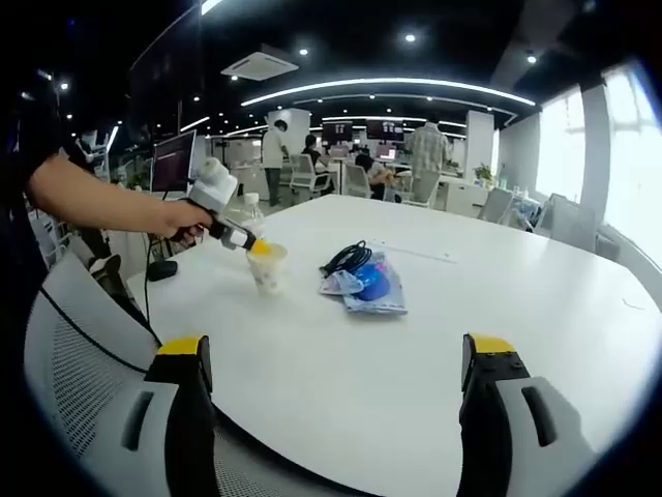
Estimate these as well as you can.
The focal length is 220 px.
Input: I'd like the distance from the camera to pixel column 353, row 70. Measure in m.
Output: 3.213
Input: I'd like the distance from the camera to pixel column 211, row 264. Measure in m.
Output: 0.509
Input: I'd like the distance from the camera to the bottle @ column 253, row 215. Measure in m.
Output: 0.456
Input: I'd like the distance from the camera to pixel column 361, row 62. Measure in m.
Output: 2.867
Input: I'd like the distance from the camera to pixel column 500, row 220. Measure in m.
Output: 1.076
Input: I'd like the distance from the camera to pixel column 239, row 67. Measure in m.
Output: 2.194
